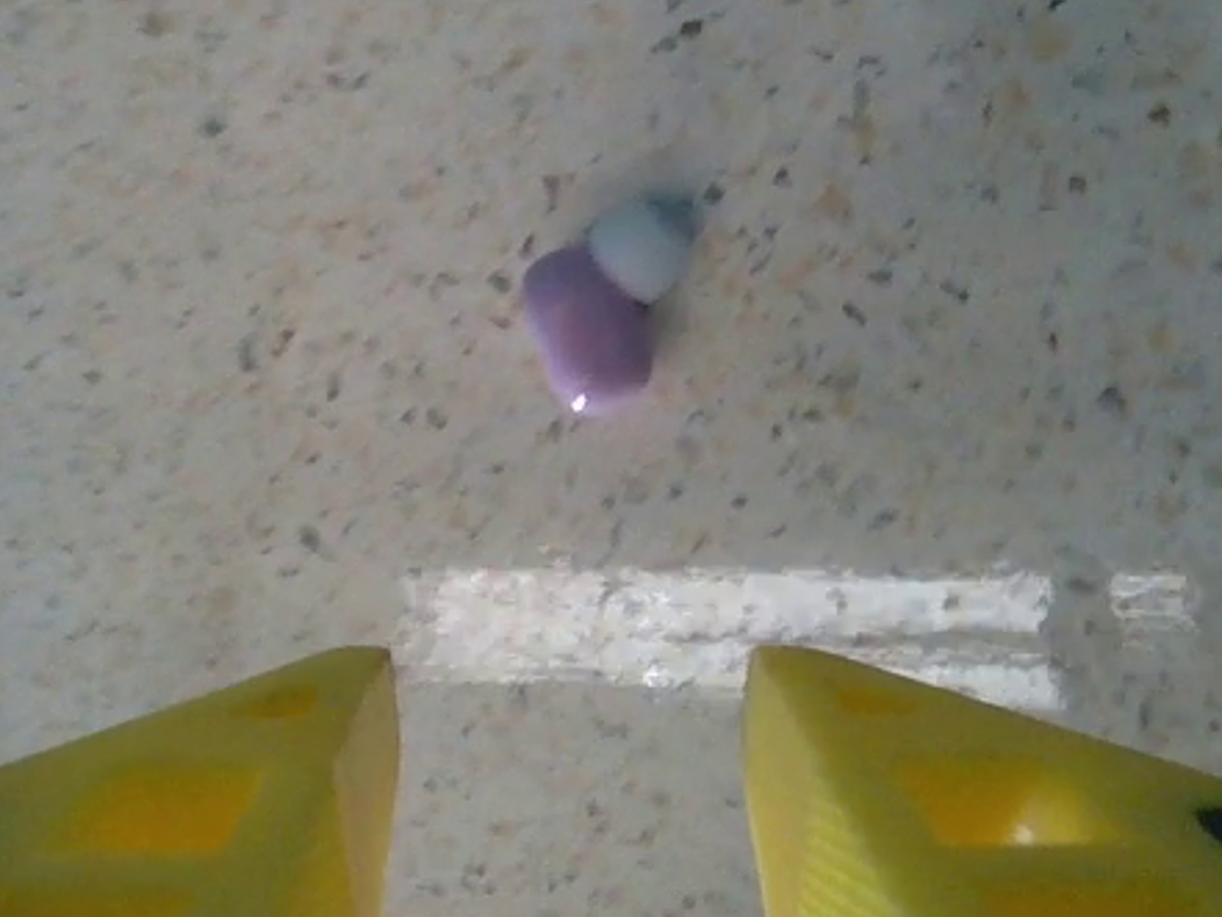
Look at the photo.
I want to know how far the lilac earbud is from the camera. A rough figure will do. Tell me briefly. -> Estimated at 13 centimeters.
